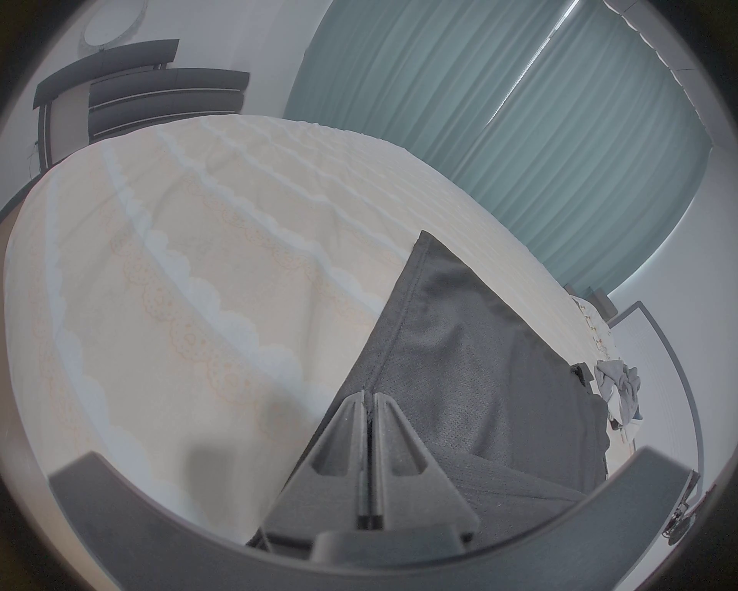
From the viewpoint of this photo, point x=288, y=227 is 14.9 cm away.
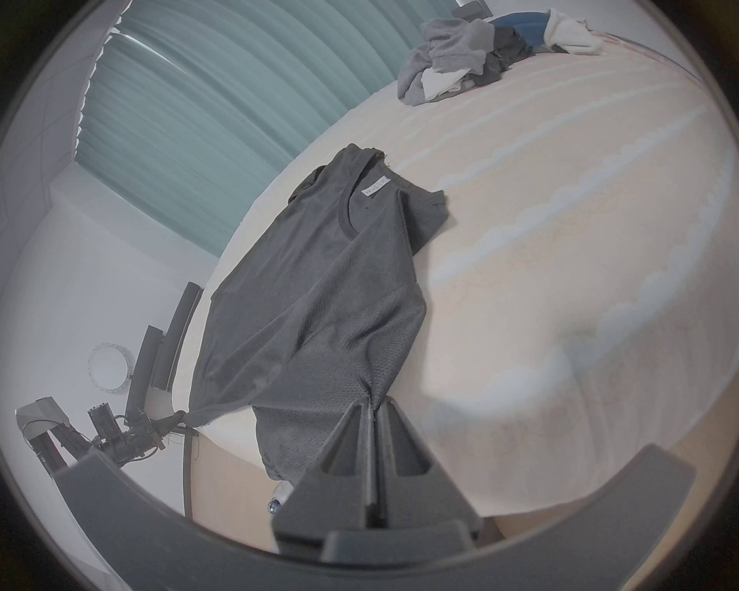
From the viewpoint of this photo, point x=339, y=179 is 28.3 cm away.
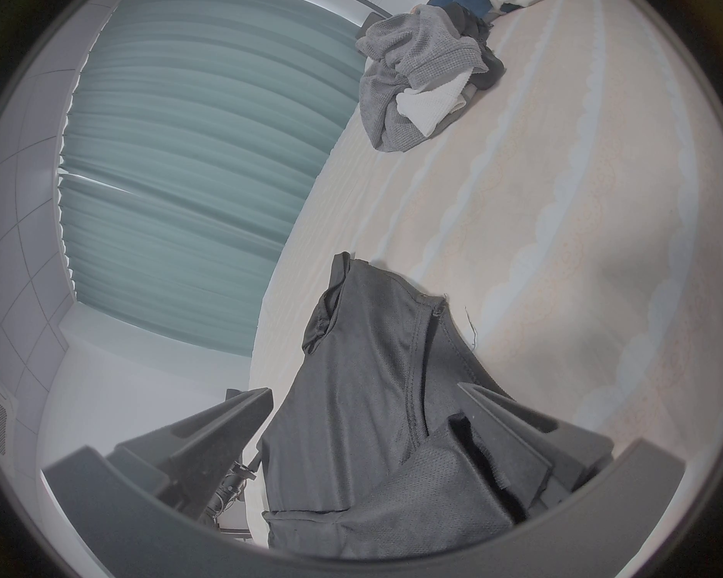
From the viewpoint of this photo, point x=195, y=247 is 133.4 cm away.
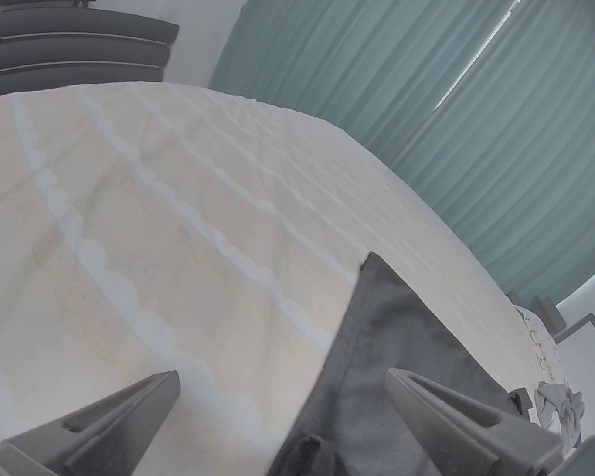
From the viewpoint of this photo, point x=344, y=399 is 11.6 cm away.
